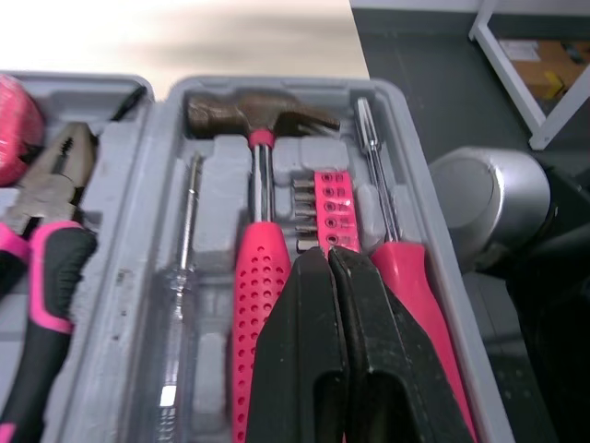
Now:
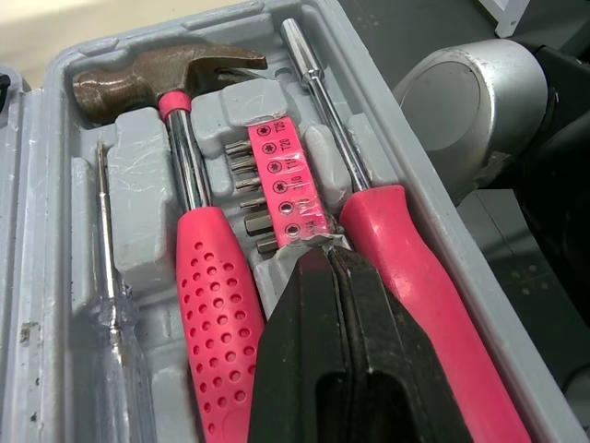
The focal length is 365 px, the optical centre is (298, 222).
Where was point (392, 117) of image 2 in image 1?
[426, 194]
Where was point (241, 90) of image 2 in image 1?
[316, 143]
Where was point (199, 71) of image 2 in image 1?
[285, 119]
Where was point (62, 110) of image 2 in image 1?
[176, 121]
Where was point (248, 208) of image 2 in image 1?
[300, 232]
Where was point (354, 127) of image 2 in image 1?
[396, 194]
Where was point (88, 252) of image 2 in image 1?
[175, 231]
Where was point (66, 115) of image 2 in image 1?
[179, 126]
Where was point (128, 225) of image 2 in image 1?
[210, 219]
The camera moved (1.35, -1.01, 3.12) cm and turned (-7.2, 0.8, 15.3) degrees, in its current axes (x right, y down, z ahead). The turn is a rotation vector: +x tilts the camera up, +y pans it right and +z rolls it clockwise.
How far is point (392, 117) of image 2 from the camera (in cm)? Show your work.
In image 1: (426, 194)
Lens distortion: small
With the camera's turn undone = (426, 194) rotated by (7.2, -0.8, -15.3) degrees = (405, 115)
Disparity in x = 405 - 392 = 13 px
Pixels from centre = 405 - 298 = 107 px
Depth = (focal length × move right - pixels from centre × move ahead) / disparity = (365 × 1.35 - 107 × 3.12) / 13 = (492.75 - 333.84) / 13 = 158.91 / 13 = 12.2 cm
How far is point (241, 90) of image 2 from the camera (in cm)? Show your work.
In image 1: (316, 143)
Lens distortion: small
With the camera's turn undone = (316, 143) rotated by (7.2, -0.8, -15.3) degrees = (283, 93)
Disparity in x = 283 - 241 = 42 px
Pixels from centre = 283 - 298 = -15 px
Depth = (focal length × move right - pixels from centre × move ahead) / disparity = (365 × 1.35 - (-15) × 3.12) / 42 = (492.75 - (-46.8)) / 42 = 539.55 / 42 = 12.8 cm
